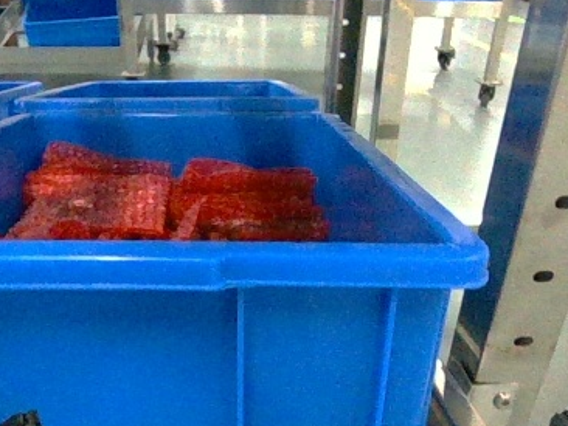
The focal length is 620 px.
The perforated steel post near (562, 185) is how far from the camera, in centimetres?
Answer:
36.1 centimetres.
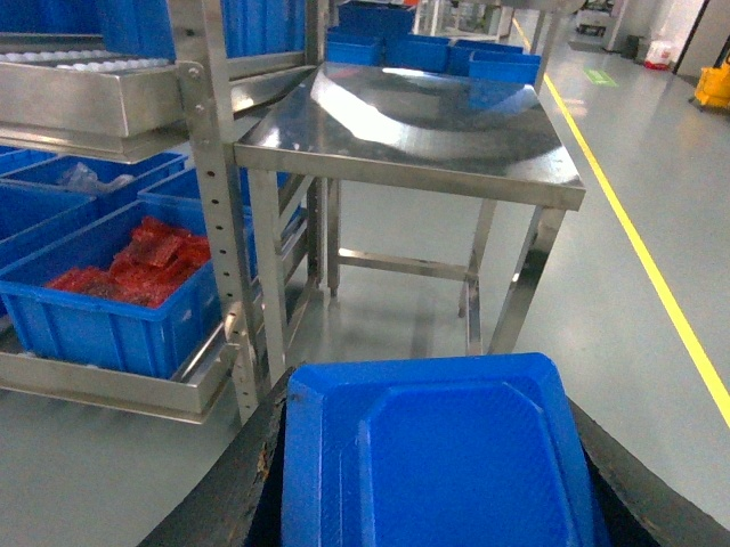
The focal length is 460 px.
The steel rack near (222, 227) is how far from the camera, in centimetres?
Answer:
78.1 centimetres.
